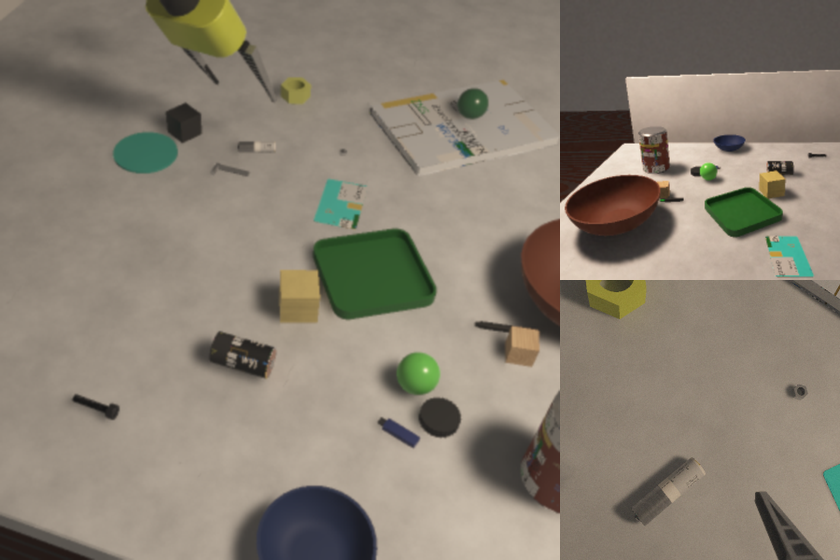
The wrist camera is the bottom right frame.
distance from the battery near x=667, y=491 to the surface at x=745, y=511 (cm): 6
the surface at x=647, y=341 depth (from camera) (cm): 26
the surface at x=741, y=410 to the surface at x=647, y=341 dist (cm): 8
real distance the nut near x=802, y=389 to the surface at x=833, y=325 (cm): 6
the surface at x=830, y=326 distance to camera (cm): 29
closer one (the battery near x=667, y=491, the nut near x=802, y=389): battery
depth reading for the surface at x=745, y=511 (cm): 25
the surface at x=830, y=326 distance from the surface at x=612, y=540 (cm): 22
